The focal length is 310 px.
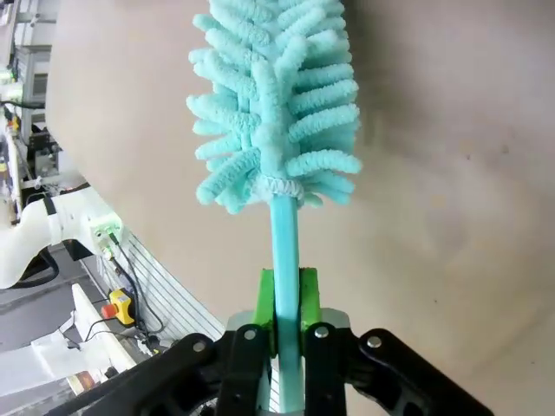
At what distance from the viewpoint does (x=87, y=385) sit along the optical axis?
983mm

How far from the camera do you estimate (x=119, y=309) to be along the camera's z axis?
77.8 centimetres

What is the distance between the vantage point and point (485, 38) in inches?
5.51

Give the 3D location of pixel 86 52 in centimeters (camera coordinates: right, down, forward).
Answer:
(-34.1, -28.9, 43.3)

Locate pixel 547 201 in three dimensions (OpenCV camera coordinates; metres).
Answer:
(0.167, -0.008, 0.141)

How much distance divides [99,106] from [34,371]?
786mm

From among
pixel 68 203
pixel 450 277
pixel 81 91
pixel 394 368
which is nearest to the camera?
pixel 394 368

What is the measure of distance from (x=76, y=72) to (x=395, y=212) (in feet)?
1.969

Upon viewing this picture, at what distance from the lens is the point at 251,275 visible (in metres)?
0.304

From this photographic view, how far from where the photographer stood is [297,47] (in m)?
0.103

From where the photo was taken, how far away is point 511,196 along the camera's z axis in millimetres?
156

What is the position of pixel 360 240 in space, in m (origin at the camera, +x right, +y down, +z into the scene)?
(0.062, 0.020, 0.227)

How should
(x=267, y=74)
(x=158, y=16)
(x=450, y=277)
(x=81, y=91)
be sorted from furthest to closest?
(x=81, y=91) → (x=158, y=16) → (x=450, y=277) → (x=267, y=74)

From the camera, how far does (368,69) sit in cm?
19.2

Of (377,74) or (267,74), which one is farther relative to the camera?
(377,74)

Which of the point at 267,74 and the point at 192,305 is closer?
the point at 267,74

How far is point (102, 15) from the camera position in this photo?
14.93 inches

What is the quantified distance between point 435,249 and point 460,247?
18 mm

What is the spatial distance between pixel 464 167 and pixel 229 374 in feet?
0.580

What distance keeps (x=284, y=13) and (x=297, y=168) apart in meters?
0.065

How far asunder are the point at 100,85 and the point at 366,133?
1.415ft

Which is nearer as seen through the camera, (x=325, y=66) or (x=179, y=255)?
(x=325, y=66)

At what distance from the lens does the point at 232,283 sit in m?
0.324
